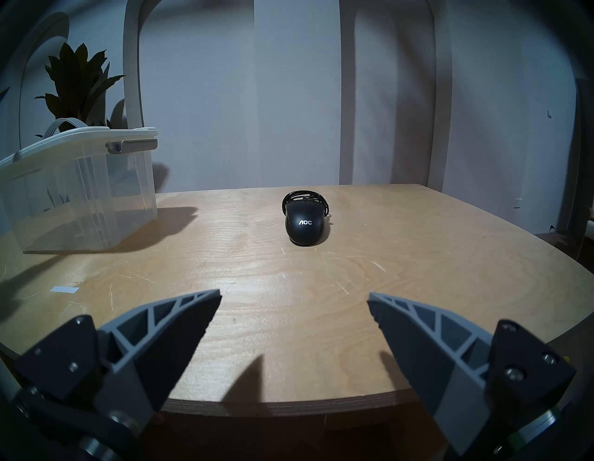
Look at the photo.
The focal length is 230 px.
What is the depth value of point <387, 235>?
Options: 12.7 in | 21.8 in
12.7 in
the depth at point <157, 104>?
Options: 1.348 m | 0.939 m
1.348 m
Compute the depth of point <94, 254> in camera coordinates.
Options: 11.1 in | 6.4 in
11.1 in
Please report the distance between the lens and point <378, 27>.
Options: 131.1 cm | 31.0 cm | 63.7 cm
131.1 cm
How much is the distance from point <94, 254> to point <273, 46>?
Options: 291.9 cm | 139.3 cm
139.3 cm
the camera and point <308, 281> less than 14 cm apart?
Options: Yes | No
No
